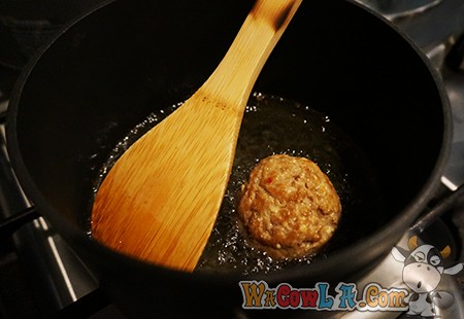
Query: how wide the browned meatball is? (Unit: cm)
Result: ~5.3 centimetres.
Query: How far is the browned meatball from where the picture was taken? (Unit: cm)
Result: ~37.3 centimetres.
